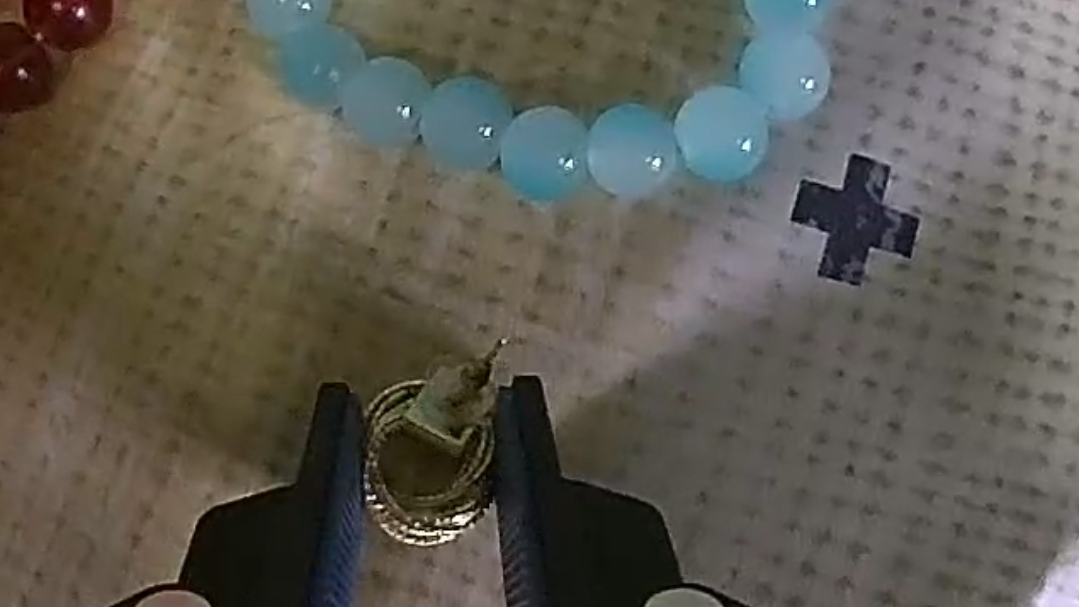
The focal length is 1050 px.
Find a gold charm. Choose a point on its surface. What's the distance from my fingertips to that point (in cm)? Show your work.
Where the fingertips would meet: pixel (452, 462), depth ≈ 12.9 cm
Gold charm: pixel (425, 429), depth ≈ 12.0 cm
Ahead = object depth - fingertip depth = 12.0 - 12.9 = -0.9 cm
Right of the fingertips ≈ -0.3 cm
Down from the fingertips ≈ -0.7 cm
Distance = √(ahead² + right² + down²) = √((-0.9)² + (-0.3)² + (-0.7)²) = 1.2 cm
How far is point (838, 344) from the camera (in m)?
0.117
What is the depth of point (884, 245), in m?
0.120
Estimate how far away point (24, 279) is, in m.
0.136
